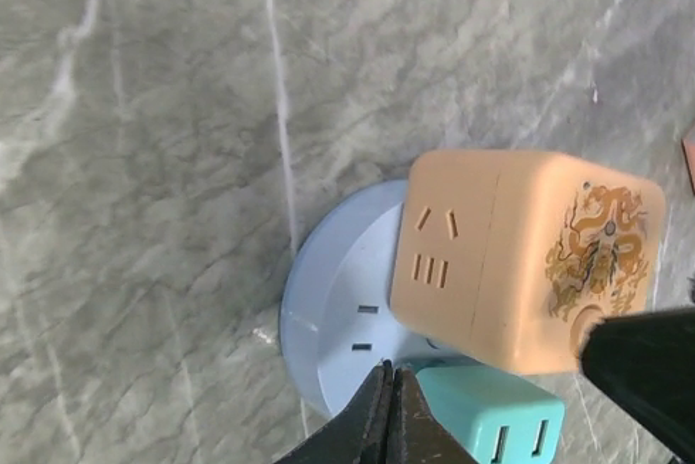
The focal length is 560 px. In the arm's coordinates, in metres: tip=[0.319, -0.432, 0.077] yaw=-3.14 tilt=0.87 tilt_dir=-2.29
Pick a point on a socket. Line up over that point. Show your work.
Socket: pixel (338, 318)
Where the gripper would land: (334, 348)
Error right in the picture ≈ 0.001 m
Error up in the picture ≈ 0.009 m
Picture right, in the arm's axes = (cos(yaw), sin(yaw)) = (cos(-3.14), sin(-3.14)) = (-1.000, -0.002)
Picture up, in the arm's axes = (-sin(yaw), cos(yaw)) = (0.002, -1.000)
Move = error right · picture right + error up · picture up = 0.001 · (-1.000, -0.002) + 0.009 · (0.002, -1.000) = (-0.001, -0.009) m
Goal = tip + move = (0.319, -0.432) + (-0.001, -0.009) = (0.318, -0.441) m
Distance to move = √((-0.001)² + (-0.009)²) = 0.009 m
Lined up before moving (within 0.02 m)? 0.009 < 0.02, so yes
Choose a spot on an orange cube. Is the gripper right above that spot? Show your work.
Orange cube: pixel (526, 254)
Where the gripper would land: (334, 348)
Error right in the picture ≈ 0.020 m
Error up in the picture ≈ 0.035 m
Picture right, in the arm's axes = (cos(yaw), sin(yaw)) = (cos(-3.14), sin(-3.14)) = (-1.000, -0.002)
Picture up, in the arm's axes = (-sin(yaw), cos(yaw)) = (0.002, -1.000)
Move = error right · picture right + error up · picture up = 0.020 · (-1.000, -0.002) + 0.035 · (0.002, -1.000) = (-0.020, -0.035) m
Goal = tip + move = (0.319, -0.432) + (-0.020, -0.035) = (0.299, -0.467) m
Distance to move = √((-0.020)² + (-0.035)²) = 0.040 m
Lined up (within 0.02 m)? 0.040 ≥ 0.02, so no
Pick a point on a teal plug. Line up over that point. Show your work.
Teal plug: pixel (491, 417)
Where the gripper would land: (334, 348)
Error right in the picture ≈ 0.025 m
Error up in the picture ≈ -0.014 m
Picture right, in the arm's axes = (cos(yaw), sin(yaw)) = (cos(-3.14), sin(-3.14)) = (-1.000, -0.002)
Picture up, in the arm's axes = (-sin(yaw), cos(yaw)) = (0.002, -1.000)
Move = error right · picture right + error up · picture up = 0.025 · (-1.000, -0.002) + (-0.014) · (0.002, -1.000) = (-0.025, 0.014) m
Goal = tip + move = (0.319, -0.432) + (-0.025, 0.014) = (0.294, -0.418) m
Distance to move = √((-0.025)² + 0.014²) = 0.029 m
Lined up before moving (within 0.02 m)? 0.029 ≥ 0.02, so no
